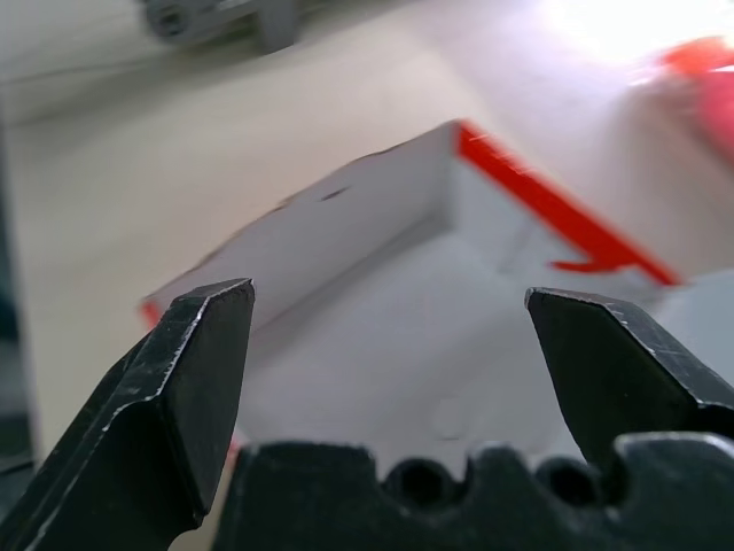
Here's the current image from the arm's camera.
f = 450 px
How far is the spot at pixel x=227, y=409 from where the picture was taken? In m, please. Looks like 0.080 meters.
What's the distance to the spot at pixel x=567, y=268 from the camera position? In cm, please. Somewhere near 23.6 centimeters.
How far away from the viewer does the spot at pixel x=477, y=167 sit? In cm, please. Roughly 25.7 centimeters from the viewpoint.
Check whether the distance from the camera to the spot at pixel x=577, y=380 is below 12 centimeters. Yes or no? yes
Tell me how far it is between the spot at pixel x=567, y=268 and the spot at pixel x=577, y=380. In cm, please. Close to 17.0 centimeters.
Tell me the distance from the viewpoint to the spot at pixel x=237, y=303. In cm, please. Approximately 9.1 centimeters.
